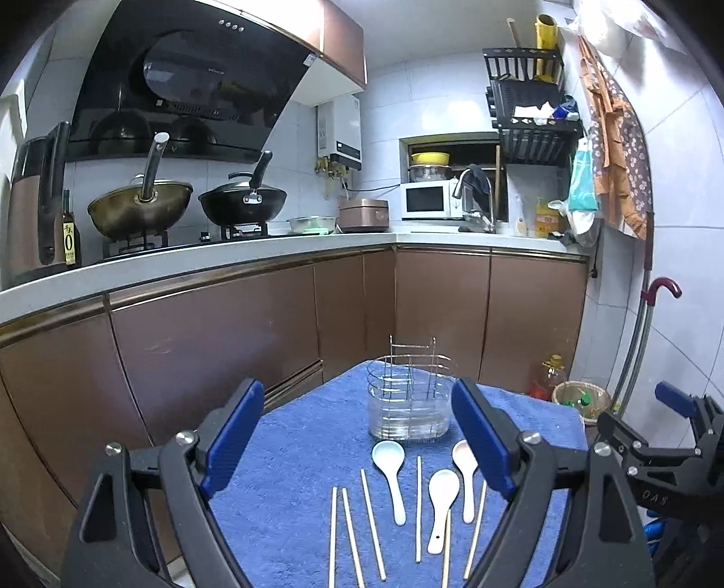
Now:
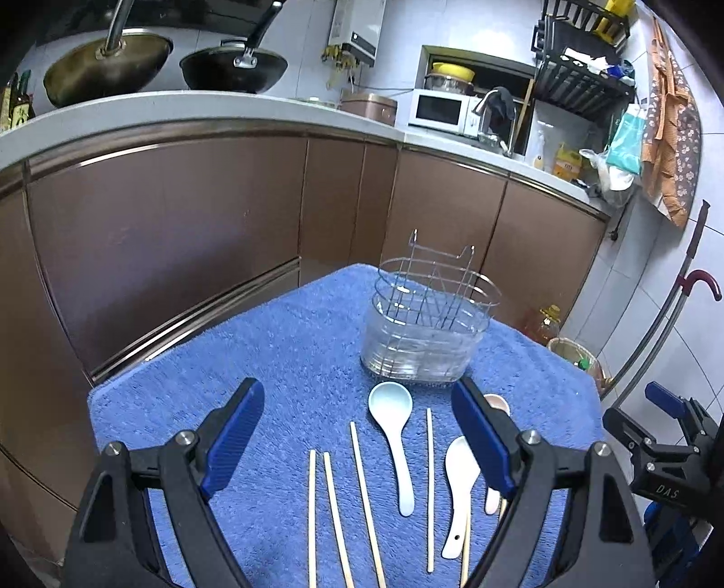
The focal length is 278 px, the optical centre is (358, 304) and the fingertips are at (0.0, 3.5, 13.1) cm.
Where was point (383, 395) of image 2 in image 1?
[382, 450]
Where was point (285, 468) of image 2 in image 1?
[316, 499]
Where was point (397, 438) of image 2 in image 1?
[393, 477]
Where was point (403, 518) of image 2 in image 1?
[398, 526]
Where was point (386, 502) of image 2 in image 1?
[386, 517]
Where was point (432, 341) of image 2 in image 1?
[412, 409]
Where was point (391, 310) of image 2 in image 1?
[381, 393]
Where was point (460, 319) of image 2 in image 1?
[436, 389]
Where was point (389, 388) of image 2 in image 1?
[387, 445]
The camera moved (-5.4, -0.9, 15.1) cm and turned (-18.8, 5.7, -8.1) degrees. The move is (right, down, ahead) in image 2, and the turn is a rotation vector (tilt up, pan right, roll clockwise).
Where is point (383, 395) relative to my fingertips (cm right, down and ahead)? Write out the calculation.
Match in image 1: (382, 450)
Lens distortion: too large to triangulate
Estimated depth ~ 29.3 cm
Right of the camera ~ 2.8 cm
Down from the camera ~ 10.0 cm
Offset = (right, down, depth) - fingertips = (2.8, 10.0, 29.3) - (0.0, 3.5, 13.1) = (2.8, 6.5, 16.2) cm
Would the fingertips close on that exact spot? no
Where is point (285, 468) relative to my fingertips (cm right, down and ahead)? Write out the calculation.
Match in image 1: (316, 499)
Lens distortion: too large to triangulate
Estimated depth ~ 22.0 cm
Right of the camera ~ -6.8 cm
Down from the camera ~ 15.4 cm
Offset = (right, down, depth) - fingertips = (-6.8, 15.4, 22.0) - (0.0, 3.5, 13.1) = (-6.8, 11.9, 8.9) cm
Would the fingertips close on that exact spot? no
